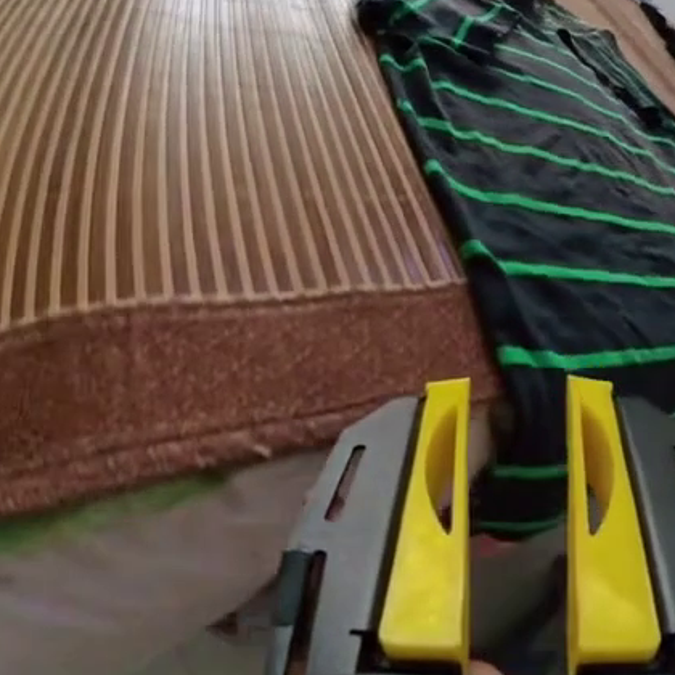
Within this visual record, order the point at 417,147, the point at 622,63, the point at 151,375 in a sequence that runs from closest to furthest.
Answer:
1. the point at 151,375
2. the point at 417,147
3. the point at 622,63

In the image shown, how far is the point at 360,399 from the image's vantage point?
0.230 meters

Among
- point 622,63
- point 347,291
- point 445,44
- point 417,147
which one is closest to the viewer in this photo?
point 347,291

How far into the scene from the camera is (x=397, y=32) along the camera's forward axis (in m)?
0.433

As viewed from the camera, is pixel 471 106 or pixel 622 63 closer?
pixel 471 106

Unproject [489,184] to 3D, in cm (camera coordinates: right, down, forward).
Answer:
(12.1, -13.4, 36.2)

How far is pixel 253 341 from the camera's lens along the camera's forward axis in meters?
0.230

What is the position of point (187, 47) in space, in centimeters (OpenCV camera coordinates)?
(-14.1, -23.1, 33.9)

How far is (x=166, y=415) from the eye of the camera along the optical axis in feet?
0.654

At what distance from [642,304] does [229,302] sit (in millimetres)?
344

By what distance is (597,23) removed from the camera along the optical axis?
87.6 centimetres

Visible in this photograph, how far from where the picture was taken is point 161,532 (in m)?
0.197

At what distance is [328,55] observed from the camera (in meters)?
0.392

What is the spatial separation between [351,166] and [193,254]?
13.8 centimetres

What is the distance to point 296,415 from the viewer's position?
21.8cm

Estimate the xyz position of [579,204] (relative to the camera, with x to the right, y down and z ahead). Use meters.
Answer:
(0.228, -0.138, 0.394)

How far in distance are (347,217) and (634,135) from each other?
1.823ft

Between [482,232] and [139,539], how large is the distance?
28.7 cm

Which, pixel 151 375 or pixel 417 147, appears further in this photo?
pixel 417 147

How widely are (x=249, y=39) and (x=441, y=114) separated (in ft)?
0.617

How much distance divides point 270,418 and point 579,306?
0.803 ft

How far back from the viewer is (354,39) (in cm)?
42.4
